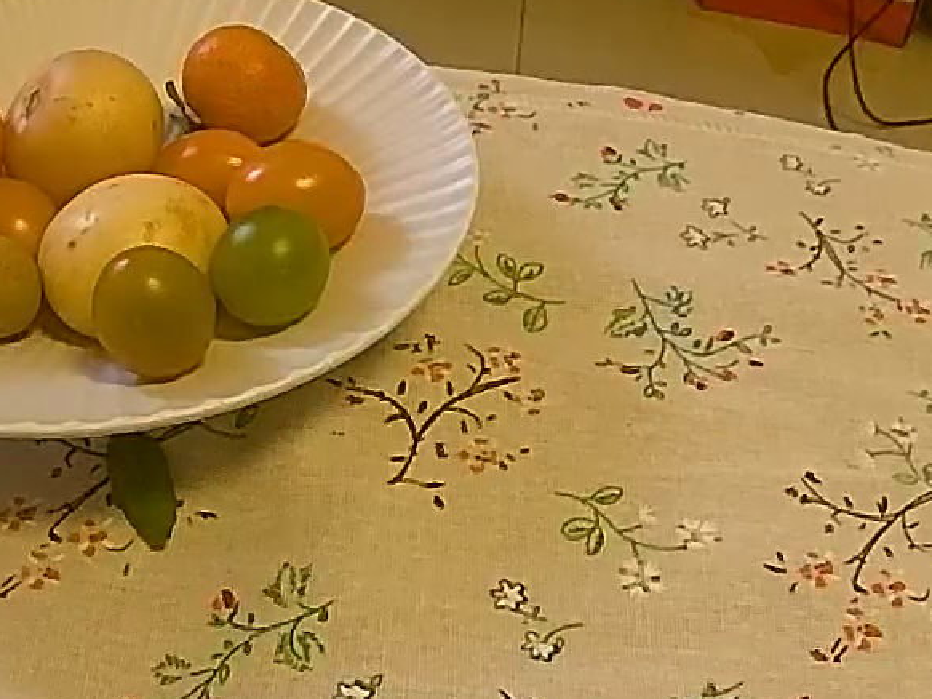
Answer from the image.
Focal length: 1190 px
Getting the green leaf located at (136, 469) to the white ribbed plate located at (386, 115) means moving it which way on screen, right or left?
right
Is the white ribbed plate located at (386, 115) found to the left or right of the yellow-green tomato located at (155, 304) in this wrist-cam image?
right
Looking from the white ribbed plate located at (386, 115) in the image, is the green leaf up or down?
down
In this wrist-camera shot, is the white ribbed plate located at (386, 115) to the right or the left of the olive-yellow round fruit located at (136, 210)?
right
